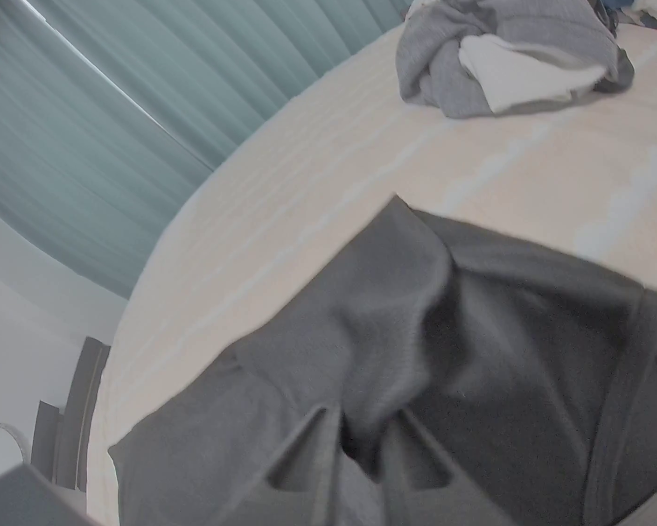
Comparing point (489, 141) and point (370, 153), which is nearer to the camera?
point (489, 141)

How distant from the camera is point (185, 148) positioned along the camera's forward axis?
1.225 meters

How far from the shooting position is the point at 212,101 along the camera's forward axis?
107.2 cm

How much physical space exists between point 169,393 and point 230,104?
134.2 cm

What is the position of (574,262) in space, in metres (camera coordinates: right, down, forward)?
(0.100, -0.002, 0.070)

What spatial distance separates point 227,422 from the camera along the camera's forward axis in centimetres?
16.9

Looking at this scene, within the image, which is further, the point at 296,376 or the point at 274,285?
the point at 274,285

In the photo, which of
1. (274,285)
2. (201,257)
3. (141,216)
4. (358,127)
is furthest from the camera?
(141,216)

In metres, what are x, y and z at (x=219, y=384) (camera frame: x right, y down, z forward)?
(-0.104, 0.111, 0.202)

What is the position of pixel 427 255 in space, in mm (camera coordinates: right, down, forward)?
(53, -4, 123)

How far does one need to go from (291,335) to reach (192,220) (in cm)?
72.4

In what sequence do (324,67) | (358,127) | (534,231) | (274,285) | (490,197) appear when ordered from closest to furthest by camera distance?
1. (534,231)
2. (490,197)
3. (274,285)
4. (358,127)
5. (324,67)

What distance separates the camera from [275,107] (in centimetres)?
115.0

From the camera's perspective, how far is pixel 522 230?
0.100 m

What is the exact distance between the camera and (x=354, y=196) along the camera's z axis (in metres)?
0.204

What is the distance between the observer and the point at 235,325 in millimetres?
218

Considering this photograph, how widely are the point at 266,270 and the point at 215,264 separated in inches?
6.02

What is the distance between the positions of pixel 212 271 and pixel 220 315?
113mm

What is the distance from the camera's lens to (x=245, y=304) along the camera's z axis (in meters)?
0.227

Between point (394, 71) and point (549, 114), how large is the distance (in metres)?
0.345

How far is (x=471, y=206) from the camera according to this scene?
12.7 cm

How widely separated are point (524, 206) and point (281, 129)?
0.659m

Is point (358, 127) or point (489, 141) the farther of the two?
point (358, 127)
